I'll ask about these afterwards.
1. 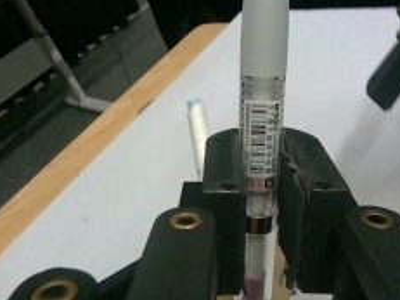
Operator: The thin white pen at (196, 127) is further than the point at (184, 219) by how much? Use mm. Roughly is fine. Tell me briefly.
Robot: Just about 181 millimetres.
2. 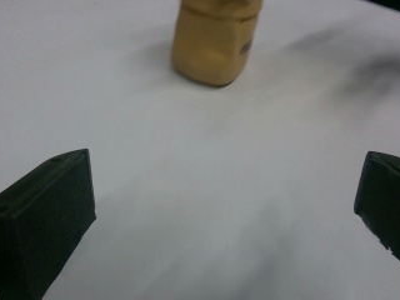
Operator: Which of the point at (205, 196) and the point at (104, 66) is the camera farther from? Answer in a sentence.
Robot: I'd go with the point at (104, 66).
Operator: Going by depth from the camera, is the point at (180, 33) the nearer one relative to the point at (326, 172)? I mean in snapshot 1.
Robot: No.
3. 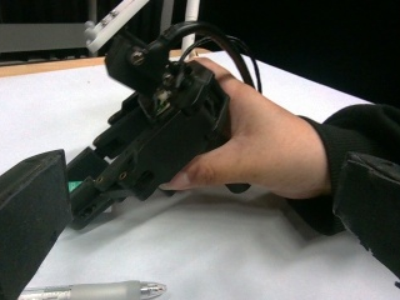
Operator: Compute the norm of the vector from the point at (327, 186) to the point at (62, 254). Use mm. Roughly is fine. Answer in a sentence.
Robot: I get 188 millimetres.
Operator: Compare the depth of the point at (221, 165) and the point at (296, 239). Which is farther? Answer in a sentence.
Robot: That would be the point at (296, 239).
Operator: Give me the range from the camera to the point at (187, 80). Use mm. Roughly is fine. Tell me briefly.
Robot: Maybe 160 millimetres.
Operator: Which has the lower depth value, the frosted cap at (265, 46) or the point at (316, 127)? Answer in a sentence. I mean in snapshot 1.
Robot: Pretty sure it's the frosted cap at (265, 46).
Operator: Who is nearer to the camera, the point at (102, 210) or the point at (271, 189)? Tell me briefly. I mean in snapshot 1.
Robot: Looks like the point at (271, 189).
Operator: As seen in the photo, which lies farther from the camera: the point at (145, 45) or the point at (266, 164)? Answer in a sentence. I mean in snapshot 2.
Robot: The point at (145, 45) is the farther one.
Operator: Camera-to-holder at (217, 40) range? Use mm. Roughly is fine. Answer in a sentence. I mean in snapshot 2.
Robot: The holder at (217, 40) sits about 217 millimetres away.
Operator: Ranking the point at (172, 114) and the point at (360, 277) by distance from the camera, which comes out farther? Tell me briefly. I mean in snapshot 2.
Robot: The point at (172, 114).
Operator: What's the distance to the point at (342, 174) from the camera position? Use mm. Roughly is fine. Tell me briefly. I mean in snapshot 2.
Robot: 193 millimetres, roughly.
